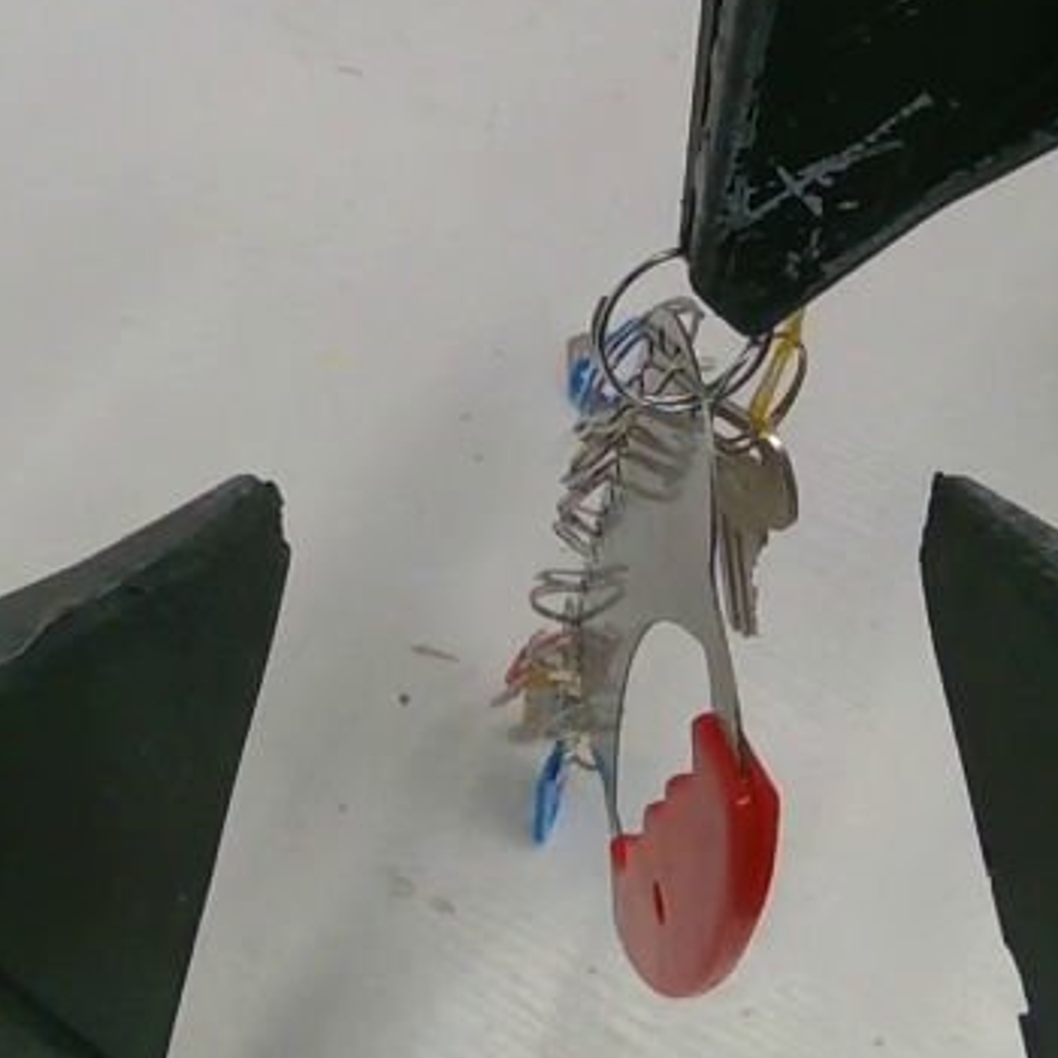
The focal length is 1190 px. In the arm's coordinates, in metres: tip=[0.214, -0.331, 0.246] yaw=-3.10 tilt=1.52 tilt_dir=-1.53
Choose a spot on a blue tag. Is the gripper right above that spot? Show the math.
Blue tag: at (548, 799)
Where the gripper would land: (564, 904)
Gap right in the image ≈ -0.005 m
Gap up in the image ≈ 0.027 m
Image right, in the arm's axes = (cos(yaw), sin(yaw)) = (cos(-3.10), sin(-3.10)) = (-0.999, -0.042)
Image up, in the arm's axes = (-sin(yaw), cos(yaw)) = (0.042, -0.999)
Move = gap right × image right + gap up × image up = -0.005 × (-0.999, -0.042) + 0.027 × (0.042, -0.999) = (0.006, -0.027) m
Goal = tip + move = (0.214, -0.331) + (0.006, -0.027) = (0.220, -0.358) m
Distance to move = √(0.006² + (-0.027)²) = 0.028 m
Lined up (within 0.02 m)? 0.028 ≥ 0.02, so no
